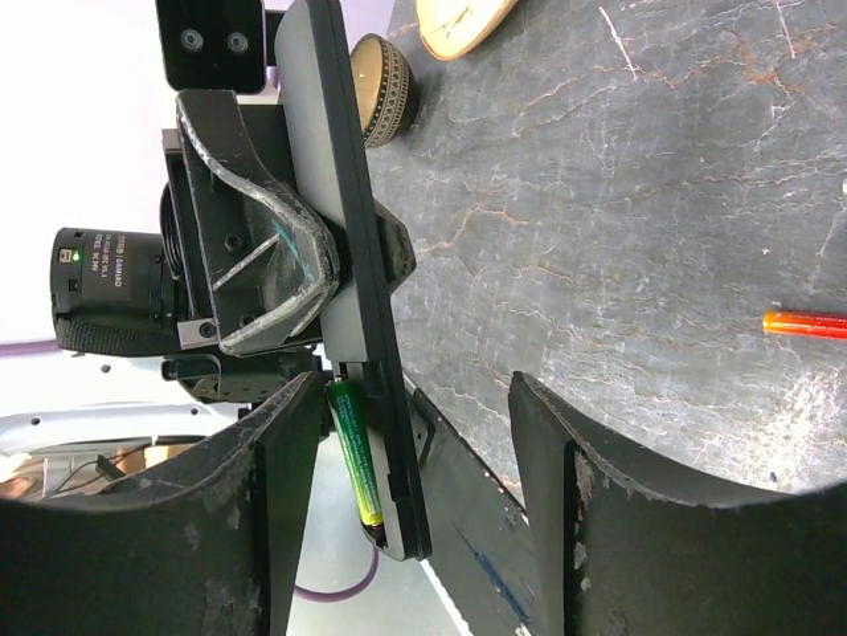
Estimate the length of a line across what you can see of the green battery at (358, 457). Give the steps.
Physical span: about 4.3 cm
Edge pixels: (338, 382), (377, 525)
Span in the image = sqrt((377 - 338)^2 + (525 - 382)^2) = 148 px
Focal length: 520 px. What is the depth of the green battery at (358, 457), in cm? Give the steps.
Depth = focal length * physical span / span in the image = 520 * 4.3 / 148 = 15.1 cm
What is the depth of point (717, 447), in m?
0.259
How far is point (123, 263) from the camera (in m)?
0.246
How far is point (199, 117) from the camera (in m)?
0.186
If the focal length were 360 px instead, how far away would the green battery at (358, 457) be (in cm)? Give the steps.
Depth = focal length * physical span / span in the image = 360 * 4.3 / 148 = 10.5 cm
